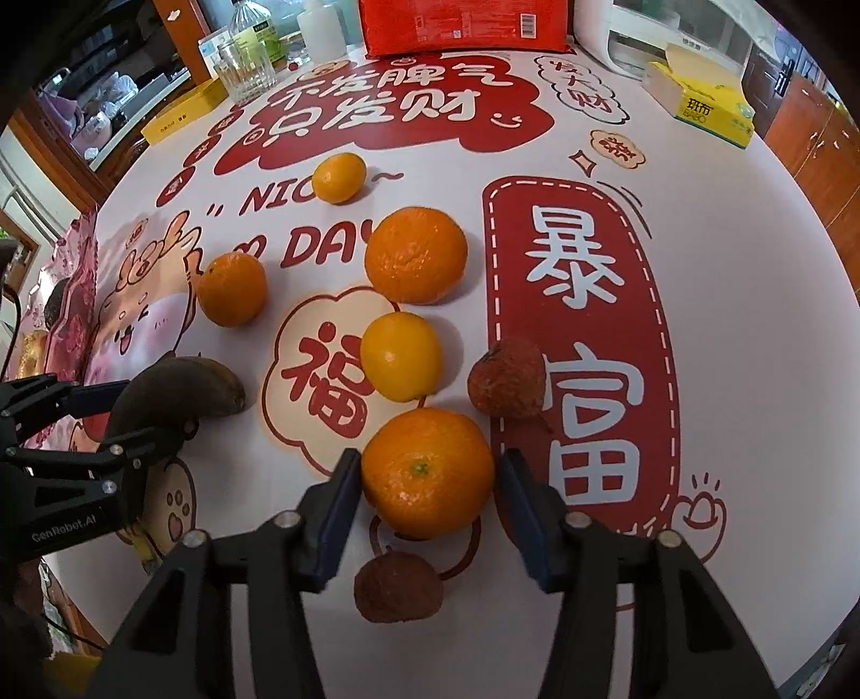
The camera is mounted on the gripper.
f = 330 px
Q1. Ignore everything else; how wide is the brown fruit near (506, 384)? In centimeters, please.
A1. ~2.8 cm.

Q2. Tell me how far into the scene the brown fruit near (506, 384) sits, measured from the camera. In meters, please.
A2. ~0.111 m.

